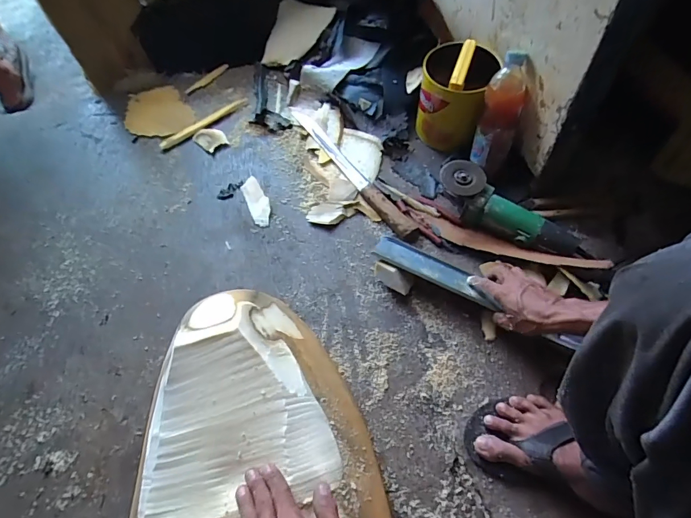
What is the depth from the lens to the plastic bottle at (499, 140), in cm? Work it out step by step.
Edge pixels: (525, 51), (485, 172)
True size across the line of sight: about 23.8 cm
Apparent size = sqrt((525 - 485)^2 + (172 - 51)^2) = 127 px
Focal length: about 400 px
Distance from the camera = focal length * true size / apparent size = 400 * 23.8 / 127 = 75.0 cm
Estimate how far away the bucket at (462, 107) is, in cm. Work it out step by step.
Edge pixels: (476, 44), (433, 149)
True size across the line of sight: about 23.5 cm
Apparent size = sqrt((476 - 433)^2 + (149 - 44)^2) = 113 px
Distance from the camera = focal length * true size / apparent size = 400 * 23.5 / 113 = 83.2 cm
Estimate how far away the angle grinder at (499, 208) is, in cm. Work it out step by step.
Edge pixels: (442, 165), (570, 256)
True size across the line of sight: about 28.9 cm
Apparent size = sqrt((570 - 442)^2 + (256 - 165)^2) = 157 px
Distance from the camera = focal length * true size / apparent size = 400 * 28.9 / 157 = 73.6 cm
